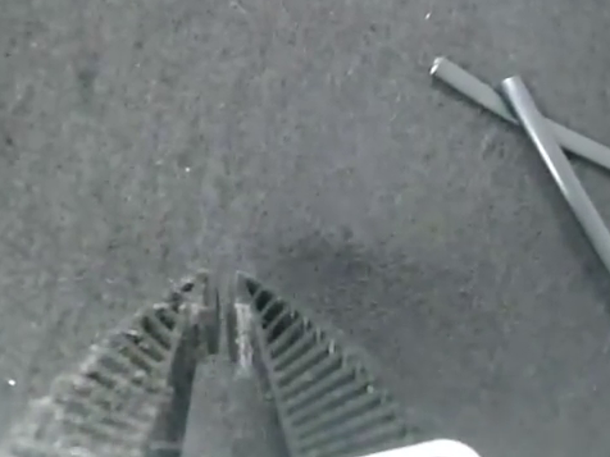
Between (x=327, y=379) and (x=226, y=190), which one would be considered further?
(x=226, y=190)

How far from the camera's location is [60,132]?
14.3 centimetres

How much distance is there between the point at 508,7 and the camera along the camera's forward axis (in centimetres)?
14.9

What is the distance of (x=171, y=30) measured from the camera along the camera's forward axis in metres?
0.14

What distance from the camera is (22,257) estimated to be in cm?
14.5

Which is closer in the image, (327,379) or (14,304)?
(327,379)

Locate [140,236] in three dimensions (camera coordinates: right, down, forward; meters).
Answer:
(-0.042, 0.002, 0.146)

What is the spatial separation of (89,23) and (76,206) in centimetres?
4.6

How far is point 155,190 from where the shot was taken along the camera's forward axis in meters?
0.14

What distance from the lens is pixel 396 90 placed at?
0.487ft

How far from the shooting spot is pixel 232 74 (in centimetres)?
14.5

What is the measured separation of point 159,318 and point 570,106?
0.371 ft

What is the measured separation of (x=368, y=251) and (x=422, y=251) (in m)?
0.01

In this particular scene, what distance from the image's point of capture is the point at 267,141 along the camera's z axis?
5.78 inches

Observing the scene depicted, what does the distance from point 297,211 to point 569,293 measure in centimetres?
7.2

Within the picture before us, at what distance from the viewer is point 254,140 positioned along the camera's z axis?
0.481ft

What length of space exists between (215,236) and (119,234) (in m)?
0.03

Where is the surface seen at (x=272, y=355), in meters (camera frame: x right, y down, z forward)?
(-0.006, 0.023, 0.106)

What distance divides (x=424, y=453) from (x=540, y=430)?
0.283ft

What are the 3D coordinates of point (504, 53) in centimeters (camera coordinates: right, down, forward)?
(5.0, -4.4, 14.9)

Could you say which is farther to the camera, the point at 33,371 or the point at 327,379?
the point at 33,371
